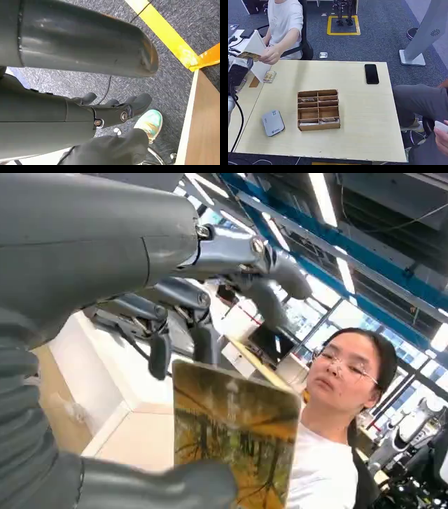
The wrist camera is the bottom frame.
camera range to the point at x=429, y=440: 156.2 cm
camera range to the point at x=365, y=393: 66.2 cm
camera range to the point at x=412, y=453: 159.3 cm
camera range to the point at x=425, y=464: 149.8 cm
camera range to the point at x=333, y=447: 67.9 cm
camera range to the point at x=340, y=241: 405.7 cm
